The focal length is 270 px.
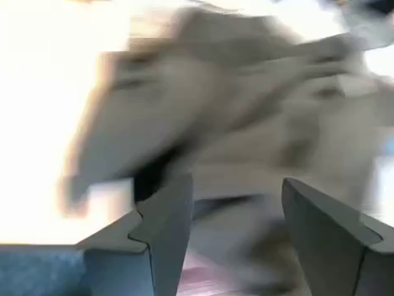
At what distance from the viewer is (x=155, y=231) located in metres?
0.064

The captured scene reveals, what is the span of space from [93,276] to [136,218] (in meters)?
0.033

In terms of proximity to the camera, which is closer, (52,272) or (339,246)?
(52,272)

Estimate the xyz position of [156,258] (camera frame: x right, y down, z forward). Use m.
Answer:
(-0.009, 0.026, 0.064)

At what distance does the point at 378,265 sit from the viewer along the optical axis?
0.170ft

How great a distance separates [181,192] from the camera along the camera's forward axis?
8.8 centimetres

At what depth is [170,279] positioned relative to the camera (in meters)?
0.079

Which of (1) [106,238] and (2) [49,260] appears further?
(1) [106,238]

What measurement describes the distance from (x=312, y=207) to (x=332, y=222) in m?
0.010

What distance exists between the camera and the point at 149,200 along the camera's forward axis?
0.081 metres

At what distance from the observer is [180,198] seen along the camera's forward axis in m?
0.085

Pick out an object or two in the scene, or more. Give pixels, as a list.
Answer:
- blurred garment (227, 107)

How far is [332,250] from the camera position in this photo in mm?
68

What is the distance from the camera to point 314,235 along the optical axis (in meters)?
0.077

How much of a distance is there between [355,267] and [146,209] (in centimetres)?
5.3

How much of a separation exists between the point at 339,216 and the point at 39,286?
0.068 metres

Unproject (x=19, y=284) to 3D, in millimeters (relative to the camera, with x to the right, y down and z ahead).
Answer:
(-24, 18, 37)
